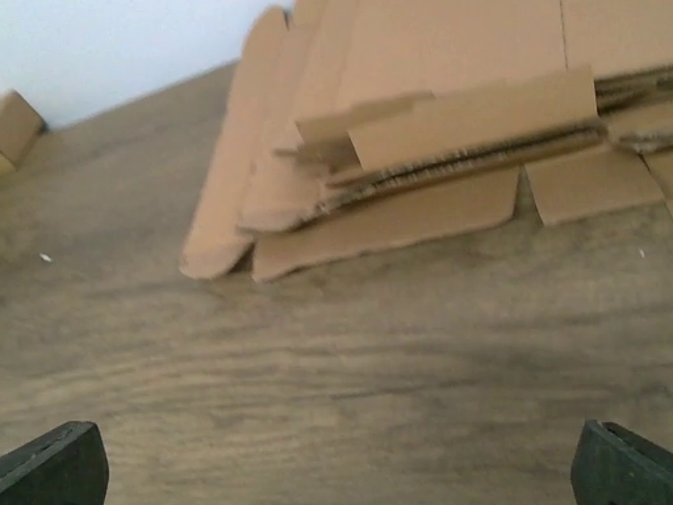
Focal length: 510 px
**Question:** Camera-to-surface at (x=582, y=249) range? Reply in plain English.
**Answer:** It's roughly 0.258 meters from the lens.

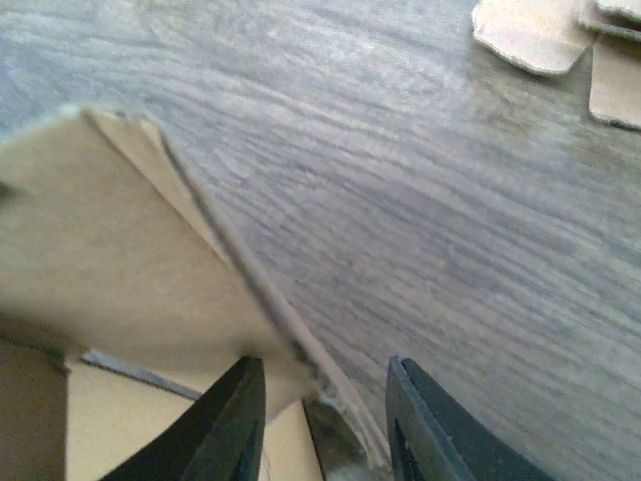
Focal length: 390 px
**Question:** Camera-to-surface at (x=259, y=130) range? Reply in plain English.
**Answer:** It's roughly 0.208 meters from the lens.

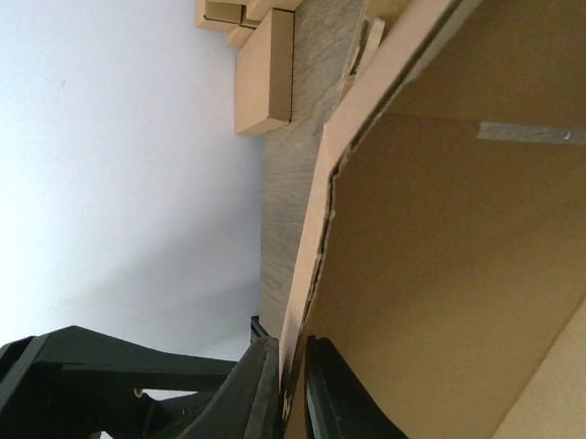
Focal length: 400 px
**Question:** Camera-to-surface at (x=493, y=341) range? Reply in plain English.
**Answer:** It's roughly 0.144 meters from the lens.

